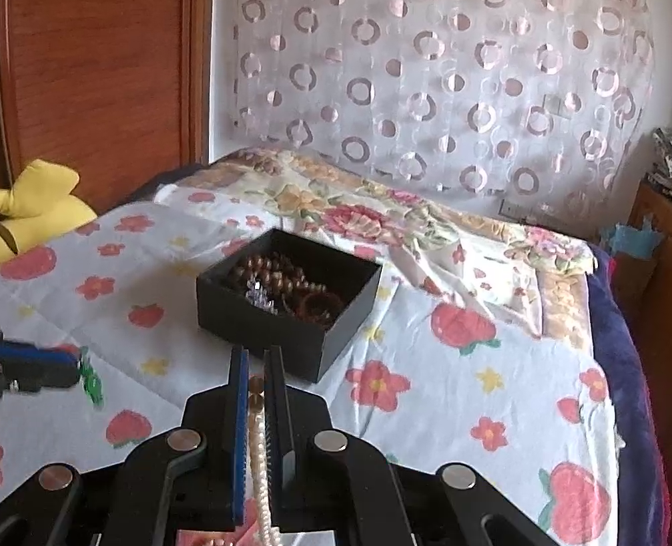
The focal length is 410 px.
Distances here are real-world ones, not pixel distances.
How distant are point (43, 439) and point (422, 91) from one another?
206.9 cm

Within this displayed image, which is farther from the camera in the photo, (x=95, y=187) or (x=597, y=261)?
(x=597, y=261)

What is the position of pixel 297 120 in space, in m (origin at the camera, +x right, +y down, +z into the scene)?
(-0.191, -0.842, 2.162)

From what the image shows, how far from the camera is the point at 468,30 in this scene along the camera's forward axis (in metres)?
1.67

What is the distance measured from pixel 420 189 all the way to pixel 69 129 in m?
1.73

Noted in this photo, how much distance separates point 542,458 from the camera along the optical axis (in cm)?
29.0

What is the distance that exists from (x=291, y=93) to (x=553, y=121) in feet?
4.60

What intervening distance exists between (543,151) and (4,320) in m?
2.16

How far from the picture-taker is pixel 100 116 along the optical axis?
3.058 feet

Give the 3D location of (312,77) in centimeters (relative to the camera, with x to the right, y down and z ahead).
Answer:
(-9.2, -103.4, 201.4)

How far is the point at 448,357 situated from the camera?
38.4 centimetres

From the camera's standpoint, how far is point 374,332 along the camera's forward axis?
39.9cm

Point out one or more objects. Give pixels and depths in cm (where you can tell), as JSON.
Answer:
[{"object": "yellow plush toy", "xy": [18, 229], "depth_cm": 59.9}, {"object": "pearl necklace", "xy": [258, 482]}]

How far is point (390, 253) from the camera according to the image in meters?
1.08

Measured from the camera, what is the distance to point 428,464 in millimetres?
278

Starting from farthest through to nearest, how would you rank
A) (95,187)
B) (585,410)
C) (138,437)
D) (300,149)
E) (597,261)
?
(300,149) → (597,261) → (95,187) → (585,410) → (138,437)

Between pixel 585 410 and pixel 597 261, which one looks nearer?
pixel 585 410

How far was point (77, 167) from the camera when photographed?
911 millimetres
